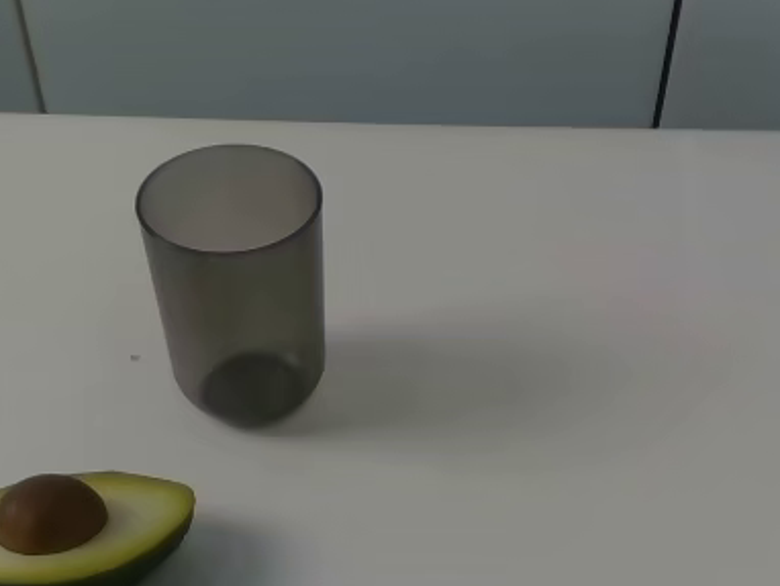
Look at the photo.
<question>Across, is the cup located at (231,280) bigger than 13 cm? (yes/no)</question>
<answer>No.</answer>
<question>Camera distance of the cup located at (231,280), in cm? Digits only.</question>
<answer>44.3</answer>
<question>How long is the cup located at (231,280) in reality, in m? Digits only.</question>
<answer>0.110</answer>
